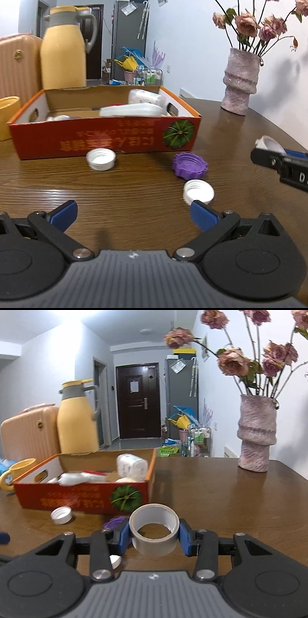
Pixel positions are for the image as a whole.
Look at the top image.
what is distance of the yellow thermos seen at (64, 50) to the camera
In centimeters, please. 38.6 cm, roughly.
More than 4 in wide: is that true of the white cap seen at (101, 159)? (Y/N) N
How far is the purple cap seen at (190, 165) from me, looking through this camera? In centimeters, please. Looks like 26.2 cm.
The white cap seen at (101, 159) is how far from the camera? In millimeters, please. The white cap seen at (101, 159) sits about 267 mm away.
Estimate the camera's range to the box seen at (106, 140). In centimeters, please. 27.8 cm.
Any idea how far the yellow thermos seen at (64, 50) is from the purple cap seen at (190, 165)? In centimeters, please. It's about 42.7 cm.
